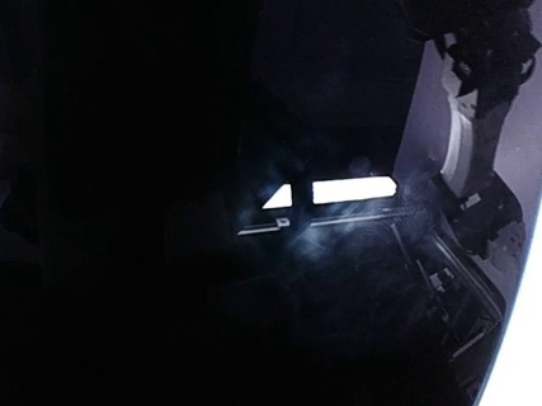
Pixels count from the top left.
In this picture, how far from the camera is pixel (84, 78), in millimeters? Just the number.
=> 52
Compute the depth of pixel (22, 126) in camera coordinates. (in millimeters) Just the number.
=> 51
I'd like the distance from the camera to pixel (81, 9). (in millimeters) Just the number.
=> 52
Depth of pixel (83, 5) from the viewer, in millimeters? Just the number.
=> 52
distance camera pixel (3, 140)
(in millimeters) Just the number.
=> 50
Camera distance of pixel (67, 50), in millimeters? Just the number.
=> 52
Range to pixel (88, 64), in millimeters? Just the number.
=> 52
